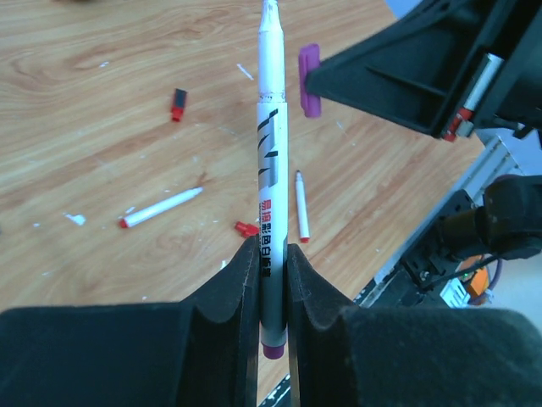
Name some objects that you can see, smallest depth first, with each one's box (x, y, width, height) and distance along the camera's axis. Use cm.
1. red marker cap: [235, 221, 24, 17]; 33.0 cm
2. red marker cap: [171, 89, 16, 33]; 33.6 cm

